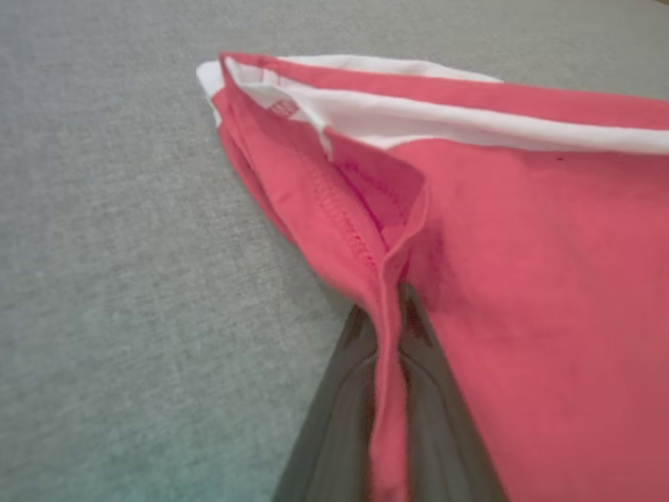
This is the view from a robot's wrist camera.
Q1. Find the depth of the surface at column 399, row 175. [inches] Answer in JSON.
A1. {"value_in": 4.0}

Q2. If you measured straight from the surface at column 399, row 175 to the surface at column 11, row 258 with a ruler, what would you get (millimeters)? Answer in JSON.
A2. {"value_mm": 101}

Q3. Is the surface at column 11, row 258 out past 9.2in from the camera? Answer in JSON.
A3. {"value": false}

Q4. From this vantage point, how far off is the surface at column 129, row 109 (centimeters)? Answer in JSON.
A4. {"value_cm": 12.9}

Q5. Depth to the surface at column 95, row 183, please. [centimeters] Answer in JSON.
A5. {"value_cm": 11.2}

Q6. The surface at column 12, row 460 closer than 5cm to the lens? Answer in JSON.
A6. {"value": false}

